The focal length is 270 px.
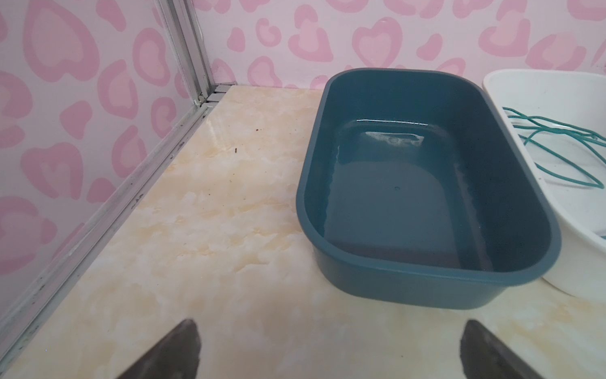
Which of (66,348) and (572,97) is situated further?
(572,97)

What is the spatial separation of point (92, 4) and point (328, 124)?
0.29 metres

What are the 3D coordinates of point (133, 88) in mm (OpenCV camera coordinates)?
(-220, -124, 374)

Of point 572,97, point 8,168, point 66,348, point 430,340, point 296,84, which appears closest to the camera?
point 430,340

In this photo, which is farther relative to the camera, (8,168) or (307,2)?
(307,2)

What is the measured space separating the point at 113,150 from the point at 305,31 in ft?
0.98

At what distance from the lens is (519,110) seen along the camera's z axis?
1.007 ft

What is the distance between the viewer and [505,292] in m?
0.19

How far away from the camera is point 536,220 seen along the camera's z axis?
0.537ft

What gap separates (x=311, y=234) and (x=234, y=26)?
0.39 m

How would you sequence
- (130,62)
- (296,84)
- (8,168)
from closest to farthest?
(8,168) < (130,62) < (296,84)

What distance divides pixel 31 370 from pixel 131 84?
29.8 cm

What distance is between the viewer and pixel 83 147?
1.052 feet

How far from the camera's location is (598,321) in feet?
0.57

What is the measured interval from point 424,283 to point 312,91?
0.34m

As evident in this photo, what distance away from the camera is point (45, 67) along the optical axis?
27.9 cm

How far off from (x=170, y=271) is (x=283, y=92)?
0.29 metres

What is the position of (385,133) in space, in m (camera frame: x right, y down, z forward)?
(0.103, -0.065, 0.327)

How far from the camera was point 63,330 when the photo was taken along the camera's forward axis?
0.21 metres

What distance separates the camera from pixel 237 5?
1.324 ft

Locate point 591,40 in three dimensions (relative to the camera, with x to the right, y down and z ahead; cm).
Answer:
(39.4, -19.0, 33.0)

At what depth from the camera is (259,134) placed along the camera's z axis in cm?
35.0

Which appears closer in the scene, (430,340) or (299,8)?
(430,340)
